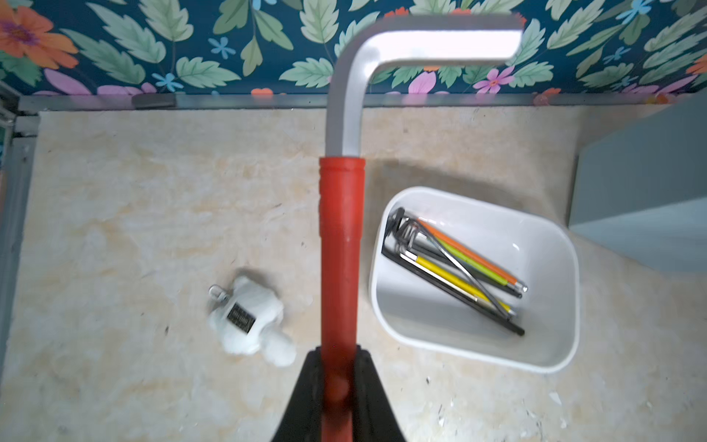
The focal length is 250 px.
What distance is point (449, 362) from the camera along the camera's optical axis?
319 mm

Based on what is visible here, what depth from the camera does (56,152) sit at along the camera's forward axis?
1.047 feet

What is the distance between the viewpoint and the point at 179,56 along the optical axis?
1.006ft

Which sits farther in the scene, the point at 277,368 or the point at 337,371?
the point at 277,368

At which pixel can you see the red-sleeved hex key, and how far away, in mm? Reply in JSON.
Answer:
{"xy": [340, 249], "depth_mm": 70}

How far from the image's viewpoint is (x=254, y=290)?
0.933 ft

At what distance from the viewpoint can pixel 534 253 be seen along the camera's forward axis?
32.0 cm

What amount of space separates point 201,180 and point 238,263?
0.387 ft

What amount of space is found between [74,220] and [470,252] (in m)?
0.513

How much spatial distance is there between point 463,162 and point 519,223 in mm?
124

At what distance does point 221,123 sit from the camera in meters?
0.355

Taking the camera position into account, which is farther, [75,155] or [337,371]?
[75,155]

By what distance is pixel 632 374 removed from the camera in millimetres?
345

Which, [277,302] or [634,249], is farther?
[634,249]

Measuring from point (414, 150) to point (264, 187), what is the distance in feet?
0.757

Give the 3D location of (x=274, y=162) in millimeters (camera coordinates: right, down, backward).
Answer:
(-98, -79, -350)

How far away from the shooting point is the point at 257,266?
0.317 m

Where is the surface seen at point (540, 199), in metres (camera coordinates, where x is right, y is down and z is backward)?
(0.310, -0.034, -0.386)
